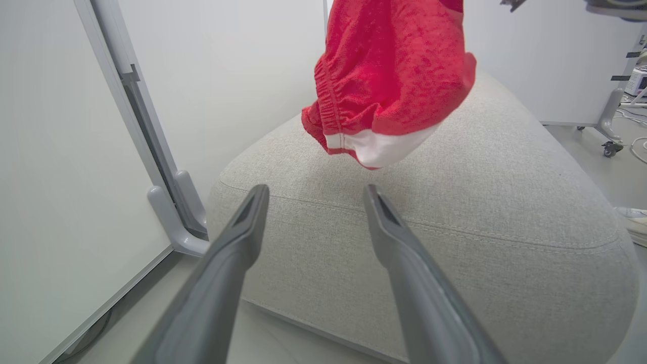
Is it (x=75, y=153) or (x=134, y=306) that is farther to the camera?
(x=134, y=306)

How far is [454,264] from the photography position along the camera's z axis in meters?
0.246

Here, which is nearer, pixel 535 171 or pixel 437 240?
pixel 437 240

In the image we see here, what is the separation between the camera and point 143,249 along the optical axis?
0.569 m

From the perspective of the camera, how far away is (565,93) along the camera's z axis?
3.407 feet

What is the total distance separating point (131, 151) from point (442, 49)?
2.002ft

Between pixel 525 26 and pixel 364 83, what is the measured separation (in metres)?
1.235

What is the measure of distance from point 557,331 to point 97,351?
77.5 centimetres

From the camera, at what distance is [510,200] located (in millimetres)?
255

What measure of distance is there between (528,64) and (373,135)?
1264 mm

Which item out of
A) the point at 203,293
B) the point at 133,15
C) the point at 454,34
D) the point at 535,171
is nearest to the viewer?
the point at 203,293

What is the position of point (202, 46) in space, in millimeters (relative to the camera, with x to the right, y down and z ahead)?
(-321, -340, 644)

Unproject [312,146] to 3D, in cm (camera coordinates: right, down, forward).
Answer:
(-1.8, -4.5, 39.4)

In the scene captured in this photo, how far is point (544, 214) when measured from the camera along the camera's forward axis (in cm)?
24.0

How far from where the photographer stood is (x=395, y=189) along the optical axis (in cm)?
29.1

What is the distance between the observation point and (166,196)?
0.605 m

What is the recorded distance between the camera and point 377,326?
0.319 m

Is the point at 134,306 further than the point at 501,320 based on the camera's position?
Yes

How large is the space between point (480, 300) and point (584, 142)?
140.5 cm

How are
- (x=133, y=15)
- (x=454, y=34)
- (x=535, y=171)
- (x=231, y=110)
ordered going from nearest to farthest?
(x=454, y=34), (x=535, y=171), (x=133, y=15), (x=231, y=110)

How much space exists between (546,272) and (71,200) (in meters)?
0.696

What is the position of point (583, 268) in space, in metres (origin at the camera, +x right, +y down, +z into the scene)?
(0.234, 0.085, 0.212)

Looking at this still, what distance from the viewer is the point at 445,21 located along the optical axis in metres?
0.156
